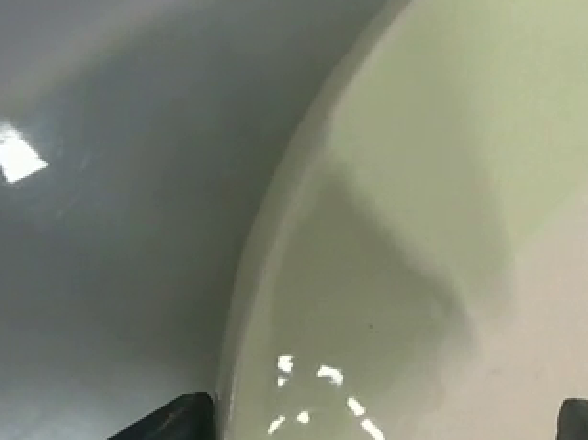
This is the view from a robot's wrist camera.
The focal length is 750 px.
- Find out if pixel (x=46, y=169) is farther than 10 inches from the camera
- no
- Out of pixel (x=127, y=299) and pixel (x=35, y=22), which one is the farther away?
- I think pixel (x=127, y=299).
- So is pixel (x=223, y=301) further from the camera than 3 inches, would you say?
- yes
- How far is pixel (x=454, y=154) from me, looking through this camera?
- Close to 5.9 inches.
- In the actual world, pixel (x=454, y=154) is how far from pixel (x=46, y=169)?
- Best guess: 2.9 inches.
- How far into the scene is pixel (x=341, y=152), counting from the camera?
- Roughly 5.3 inches.
- Depth of pixel (x=211, y=320) from the viewer?
- I'd say 6.3 inches.
- In the actual world, pixel (x=35, y=22) is how far from pixel (x=223, y=301)?
- Roughly 2.5 inches in a straight line.
